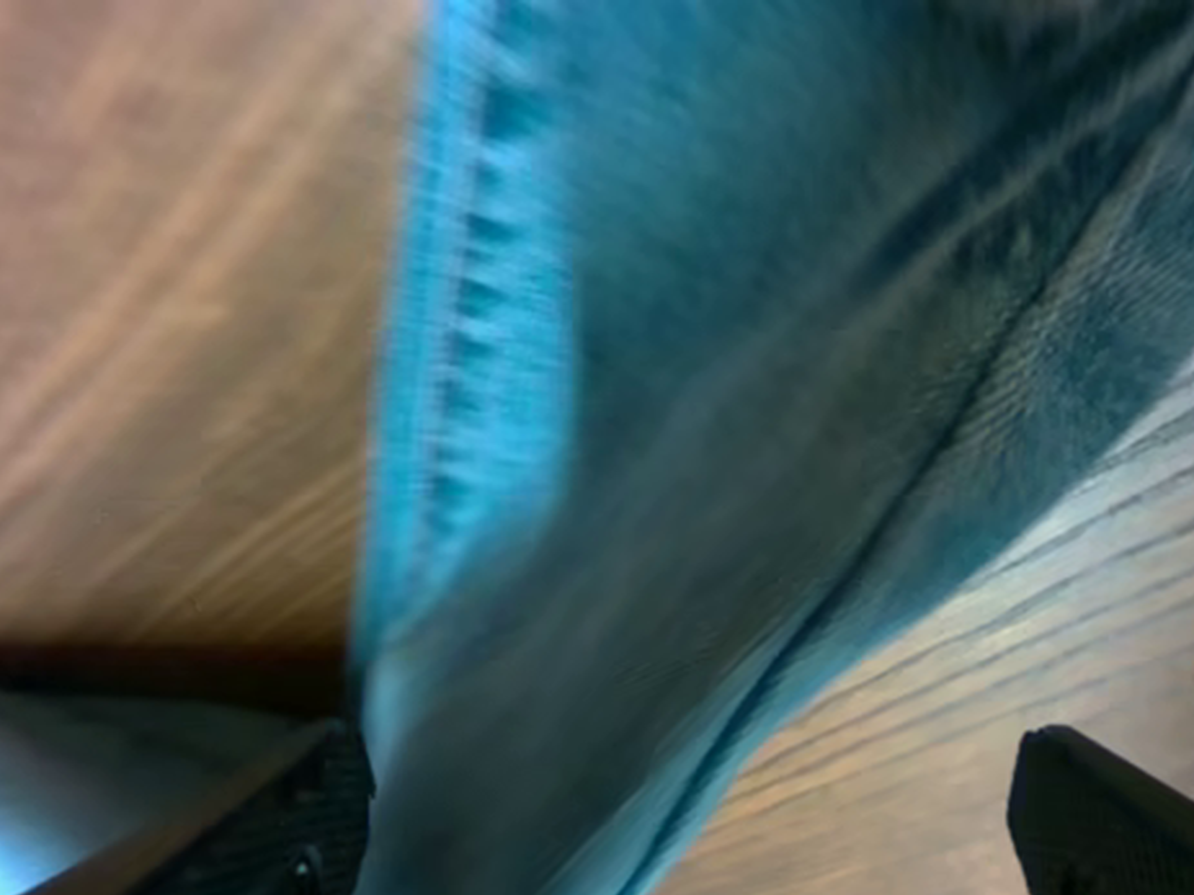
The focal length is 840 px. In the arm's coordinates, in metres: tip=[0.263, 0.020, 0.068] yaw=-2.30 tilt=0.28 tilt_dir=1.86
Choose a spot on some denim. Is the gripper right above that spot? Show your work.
Denim: at (831, 243)
Going straight down, the gripper lands at: (753, 399)
Error right in the picture ≈ 0.010 m
Error up in the picture ≈ 0.031 m
Picture right, in the arm's axes = (cos(yaw), sin(yaw)) = (cos(-2.30), sin(-2.30)) = (-0.666, -0.746)
Picture up, in the arm's axes = (-sin(yaw), cos(yaw)) = (0.746, -0.666)
Move = error right · picture right + error up · picture up = 0.010 · (-0.666, -0.746) + 0.031 · (0.746, -0.666) = (0.016, -0.028) m
Target = tip + move = (0.263, 0.020) + (0.016, -0.028) = (0.279, -0.008) m
Length of the move = √(0.016² + (-0.028)²) = 0.032 m
Lined up (within 0.02 m)? 0.032 ≥ 0.02, so no
